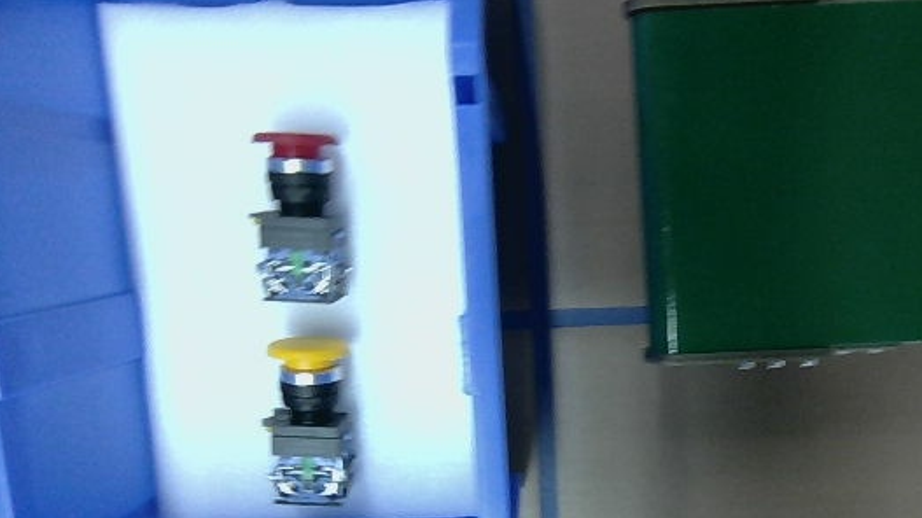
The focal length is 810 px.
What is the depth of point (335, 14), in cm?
38.0
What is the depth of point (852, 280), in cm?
36.6
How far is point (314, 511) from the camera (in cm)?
41.9
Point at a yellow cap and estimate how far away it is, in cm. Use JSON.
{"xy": [300, 352], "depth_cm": 37.8}
